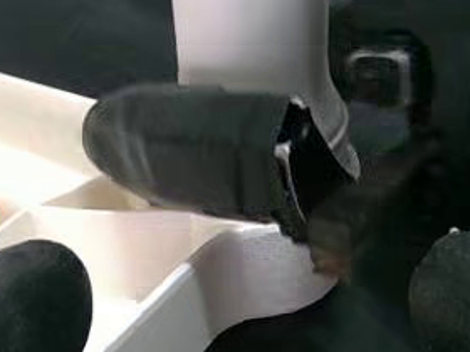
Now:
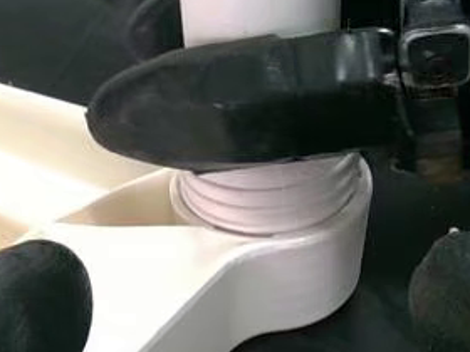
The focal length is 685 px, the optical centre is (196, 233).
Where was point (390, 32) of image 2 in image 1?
moved
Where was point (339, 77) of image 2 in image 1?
moved
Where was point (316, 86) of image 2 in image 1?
moved
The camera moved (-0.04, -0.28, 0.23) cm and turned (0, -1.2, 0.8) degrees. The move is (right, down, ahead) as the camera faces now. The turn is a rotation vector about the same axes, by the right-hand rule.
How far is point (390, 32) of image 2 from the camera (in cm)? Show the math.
Same point in image 1: it moved, so can't triangulate
Depth by eye: about 12.0 cm
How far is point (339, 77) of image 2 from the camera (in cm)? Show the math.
Same point in image 1: it moved, so can't triangulate
Depth by eye: about 11.9 cm
